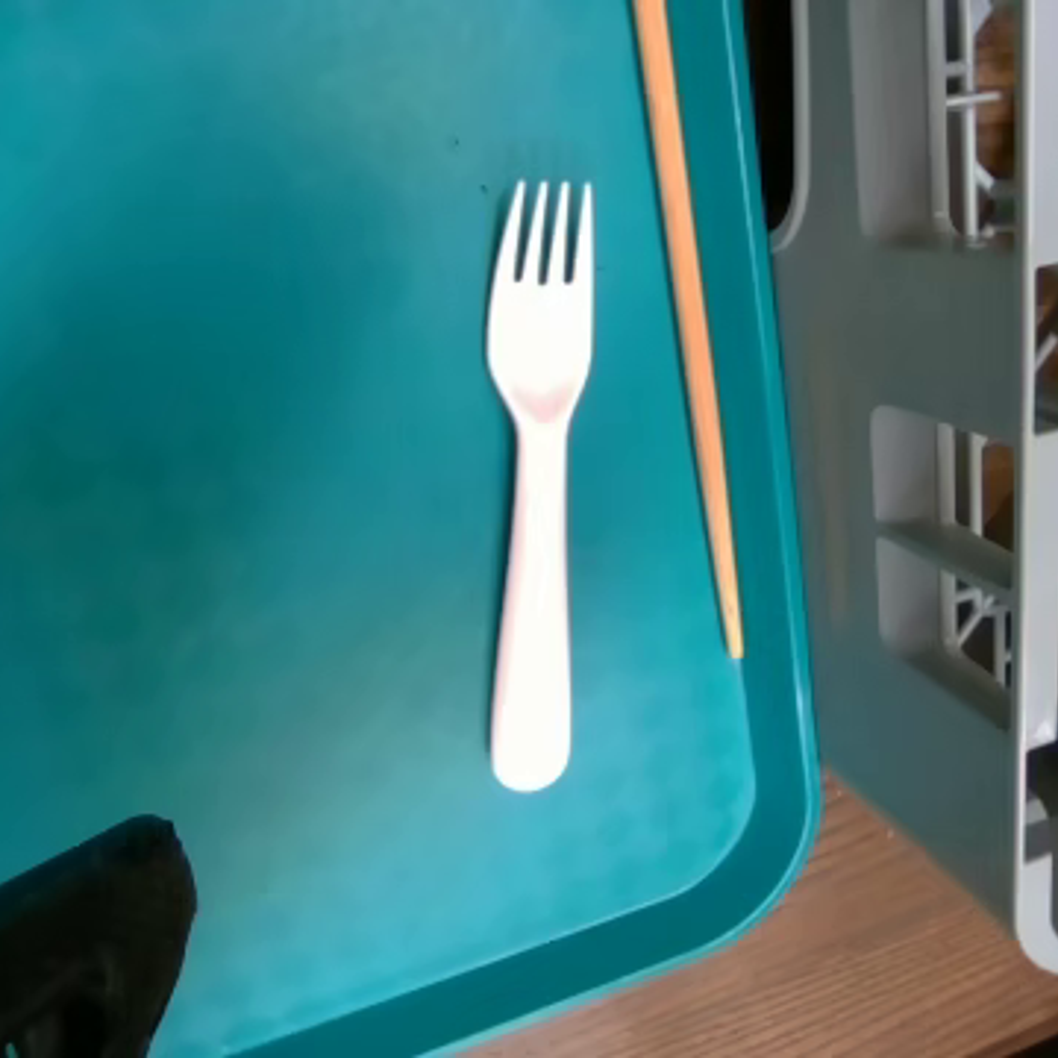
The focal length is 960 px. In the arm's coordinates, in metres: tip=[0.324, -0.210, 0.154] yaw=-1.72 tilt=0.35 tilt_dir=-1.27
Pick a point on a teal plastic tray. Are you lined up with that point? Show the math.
Teal plastic tray: pixel (110, 442)
Going straight down, the gripper lands at: (444, 482)
Gap right in the picture ≈ -0.074 m
Gap up in the picture ≈ 0.014 m
Picture right, in the arm's axes = (cos(yaw), sin(yaw)) = (cos(-1.72), sin(-1.72)) = (-0.149, -0.989)
Picture up, in the arm's axes = (-sin(yaw), cos(yaw)) = (0.989, -0.149)
Move = gap right × picture right + gap up × picture up = -0.074 × (-0.149, -0.989) + 0.014 × (0.989, -0.149) = (0.025, 0.071) m
New position = tip + move = (0.324, -0.210) + (0.025, 0.071) = (0.349, -0.139) m
Distance to move = √(0.025² + 0.071²) = 0.075 m
Lined up (within 0.02 m)? 0.075 ≥ 0.02, so no
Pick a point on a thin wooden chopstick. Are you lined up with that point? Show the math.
Thin wooden chopstick: pixel (724, 539)
Going straight down, the gripper lands at: (444, 482)
Gap right in the picture ≈ 0.075 m
Gap up in the picture ≈ -0.021 m
Picture right, in the arm's axes = (cos(yaw), sin(yaw)) = (cos(-1.72), sin(-1.72)) = (-0.149, -0.989)
Picture up, in the arm's axes = (-sin(yaw), cos(yaw)) = (0.989, -0.149)
Move = gap right × picture right + gap up × picture up = 0.075 × (-0.149, -0.989) + (-0.021) × (0.989, -0.149) = (-0.032, -0.071) m
New position = tip + move = (0.324, -0.210) + (-0.032, -0.071) = (0.292, -0.281) m
Distance to move = √((-0.032)² + (-0.071)²) = 0.078 m
Lined up (within 0.02 m)? 0.078 ≥ 0.02, so no
